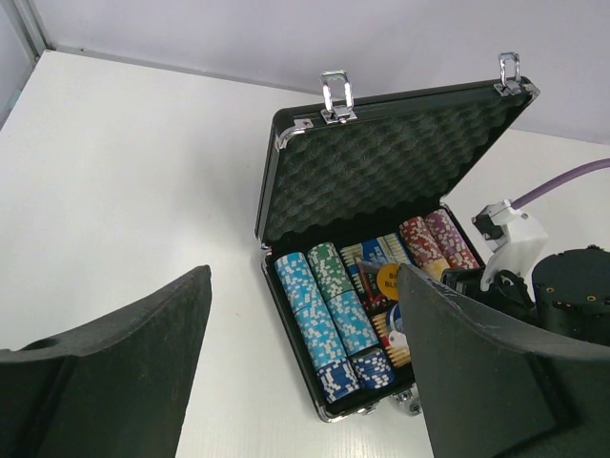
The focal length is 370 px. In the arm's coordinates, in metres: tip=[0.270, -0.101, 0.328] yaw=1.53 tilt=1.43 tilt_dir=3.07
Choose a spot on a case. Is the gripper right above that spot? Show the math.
Case: pixel (360, 166)
Where the gripper would land: (248, 391)
Gap right in the picture ≈ 0.092 m
Gap up in the picture ≈ 0.204 m
Picture right, in the arm's axes = (cos(yaw), sin(yaw)) = (cos(1.53), sin(1.53)) = (0.041, 0.999)
Picture up, in the arm's axes = (-sin(yaw), cos(yaw)) = (-0.999, 0.041)
Move = gap right × picture right + gap up × picture up = 0.092 × (0.041, 0.999) + 0.204 × (-0.999, 0.041) = (-0.200, 0.100) m
Target = tip + move = (0.270, -0.101) + (-0.200, 0.100) = (0.070, -0.001) m
Length of the move = √((-0.200)² + 0.100²) = 0.224 m
Lined up (within 0.02 m)? 0.224 ≥ 0.02, so no
